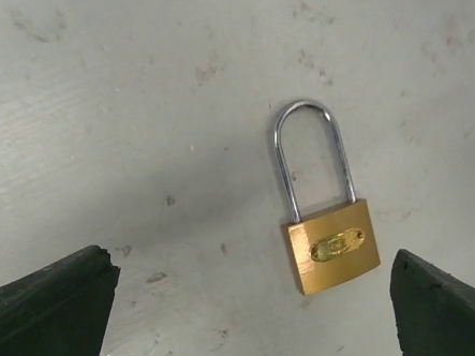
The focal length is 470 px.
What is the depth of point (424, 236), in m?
0.325
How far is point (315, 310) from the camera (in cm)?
30.1
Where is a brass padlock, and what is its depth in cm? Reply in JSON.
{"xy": [331, 236], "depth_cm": 28.5}
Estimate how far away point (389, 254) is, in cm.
31.7
